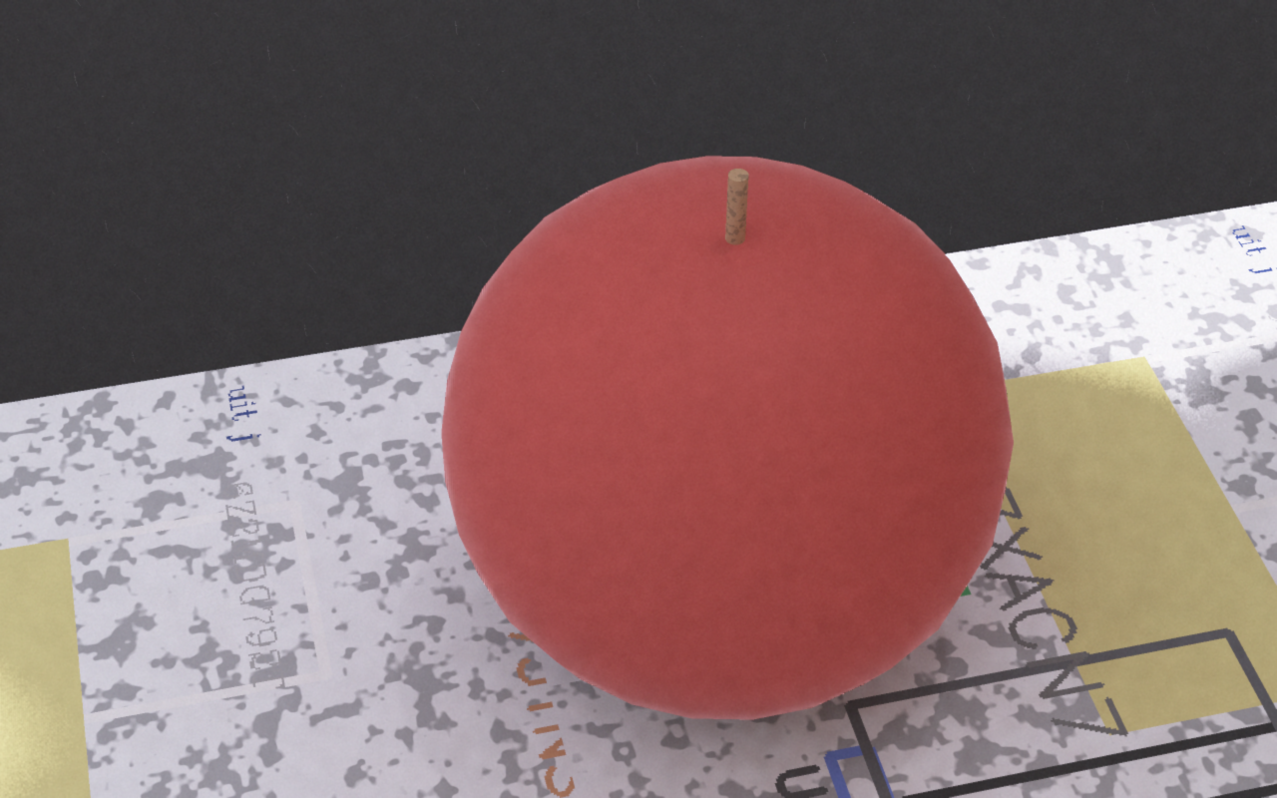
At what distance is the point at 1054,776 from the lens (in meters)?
0.312

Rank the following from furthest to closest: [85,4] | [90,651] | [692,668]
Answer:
[85,4] → [90,651] → [692,668]

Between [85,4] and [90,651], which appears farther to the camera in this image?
[85,4]

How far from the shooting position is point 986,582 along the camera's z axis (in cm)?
33.7

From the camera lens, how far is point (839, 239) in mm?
286

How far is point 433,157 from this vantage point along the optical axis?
2.583 feet

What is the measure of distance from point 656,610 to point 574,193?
1.789 feet

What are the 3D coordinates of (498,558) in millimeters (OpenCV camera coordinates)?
(-18, 20, 290)

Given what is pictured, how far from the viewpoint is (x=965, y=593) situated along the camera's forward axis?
335 mm

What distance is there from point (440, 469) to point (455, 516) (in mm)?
51

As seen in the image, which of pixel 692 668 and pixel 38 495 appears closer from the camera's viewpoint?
pixel 692 668

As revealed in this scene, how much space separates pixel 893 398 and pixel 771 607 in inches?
1.16

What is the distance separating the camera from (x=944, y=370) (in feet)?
0.927

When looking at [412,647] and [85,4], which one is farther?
[85,4]

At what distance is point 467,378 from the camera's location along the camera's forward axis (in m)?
0.293

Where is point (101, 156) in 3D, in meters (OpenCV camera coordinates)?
(-0.178, -0.081, 0.754)

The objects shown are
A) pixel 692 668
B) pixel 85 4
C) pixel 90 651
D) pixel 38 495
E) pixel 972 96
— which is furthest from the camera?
pixel 972 96

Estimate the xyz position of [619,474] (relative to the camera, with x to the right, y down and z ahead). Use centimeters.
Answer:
(-0.2, 0.9, 27.3)

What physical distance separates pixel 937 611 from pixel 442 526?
0.086m

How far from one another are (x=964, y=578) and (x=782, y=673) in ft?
0.092

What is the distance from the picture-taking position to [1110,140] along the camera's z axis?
85.9 centimetres

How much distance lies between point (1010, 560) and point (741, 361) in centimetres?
8.5

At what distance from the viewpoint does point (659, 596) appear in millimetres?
277
